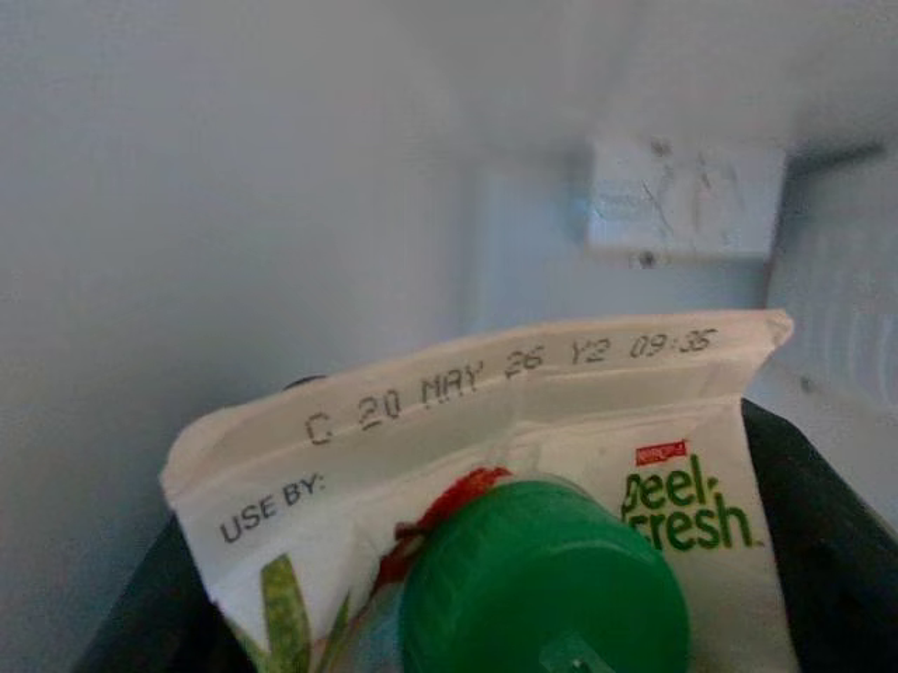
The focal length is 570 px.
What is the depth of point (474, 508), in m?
0.062
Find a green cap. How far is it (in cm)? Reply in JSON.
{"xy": [531, 582], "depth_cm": 5.7}
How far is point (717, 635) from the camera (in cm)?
6.8
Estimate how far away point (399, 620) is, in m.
0.063
